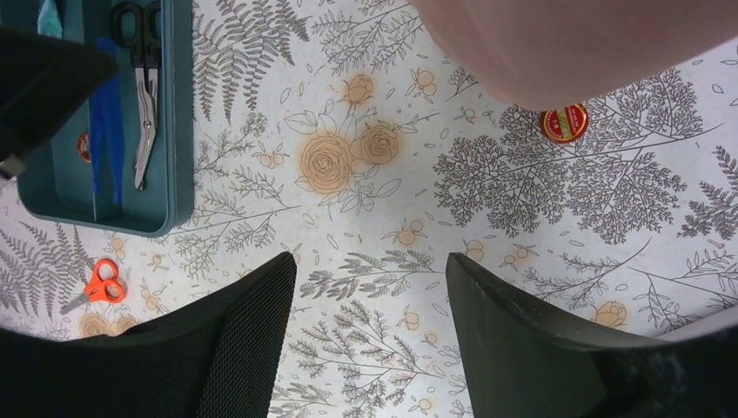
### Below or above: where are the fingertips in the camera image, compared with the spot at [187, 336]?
above

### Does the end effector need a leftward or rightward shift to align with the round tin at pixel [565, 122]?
right

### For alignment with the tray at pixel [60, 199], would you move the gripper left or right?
left

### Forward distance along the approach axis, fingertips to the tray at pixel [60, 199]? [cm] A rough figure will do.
14

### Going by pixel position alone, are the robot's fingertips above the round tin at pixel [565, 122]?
no

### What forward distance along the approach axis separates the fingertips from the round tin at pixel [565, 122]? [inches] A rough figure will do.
4

